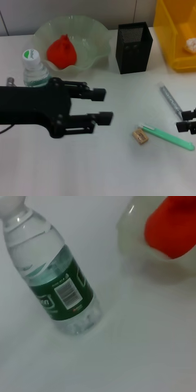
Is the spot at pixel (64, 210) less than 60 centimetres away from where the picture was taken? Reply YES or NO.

NO

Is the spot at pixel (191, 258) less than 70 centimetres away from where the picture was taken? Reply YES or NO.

YES

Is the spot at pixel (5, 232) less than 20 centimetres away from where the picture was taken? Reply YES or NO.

NO

